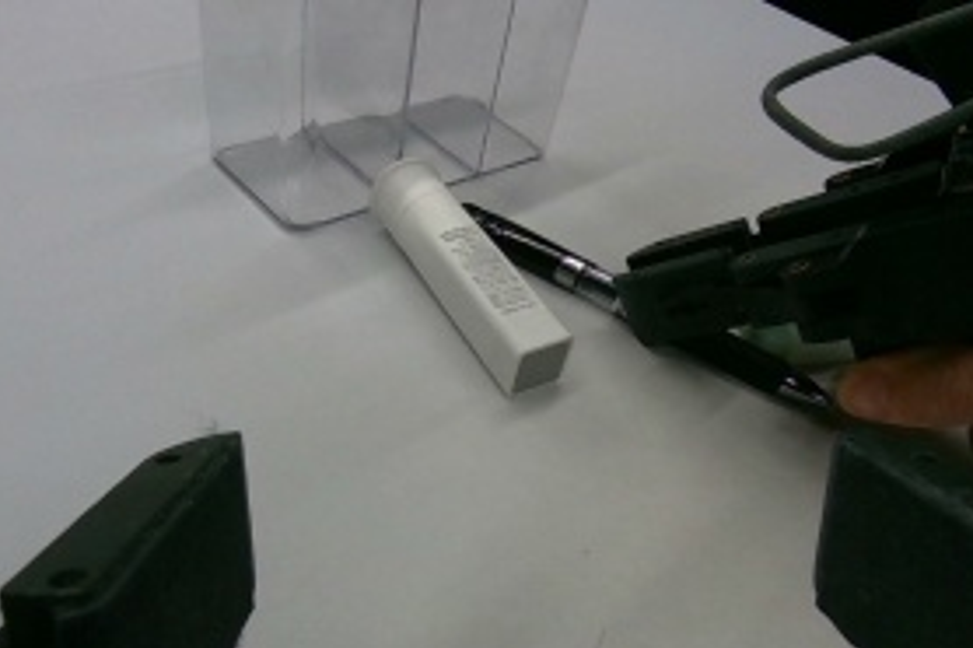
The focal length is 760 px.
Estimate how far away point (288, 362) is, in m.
0.22
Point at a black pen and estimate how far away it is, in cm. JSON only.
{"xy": [740, 359], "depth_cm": 23.9}
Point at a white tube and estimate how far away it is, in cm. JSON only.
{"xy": [519, 341], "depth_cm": 21.0}
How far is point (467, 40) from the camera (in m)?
0.25
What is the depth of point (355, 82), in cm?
22.8
